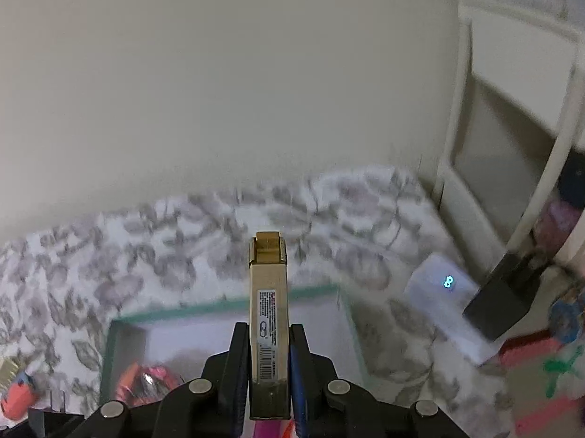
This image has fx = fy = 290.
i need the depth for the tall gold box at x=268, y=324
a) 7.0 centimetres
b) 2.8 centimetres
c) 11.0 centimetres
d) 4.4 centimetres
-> c) 11.0 centimetres
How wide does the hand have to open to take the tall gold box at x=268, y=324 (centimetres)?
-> 1.5 centimetres.
